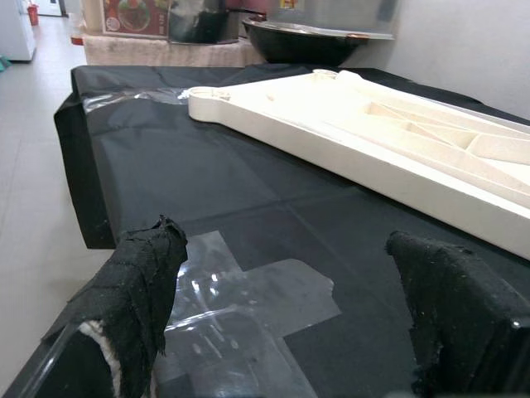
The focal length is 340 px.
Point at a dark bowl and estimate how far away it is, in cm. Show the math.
Pixel: (334, 49)
Opposite edges: (250, 39), (352, 52)
Size in pixels = sqrt((352 - 250)^2 + (52 - 39)^2) = 103 px
True size ≈ 26.5 cm
Depth = focal length * true size / size in pixels = 340 * 26.5 / 103 = 87.5 cm
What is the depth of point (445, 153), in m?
0.397
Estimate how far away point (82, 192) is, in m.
0.783
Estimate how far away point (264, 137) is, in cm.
41.1
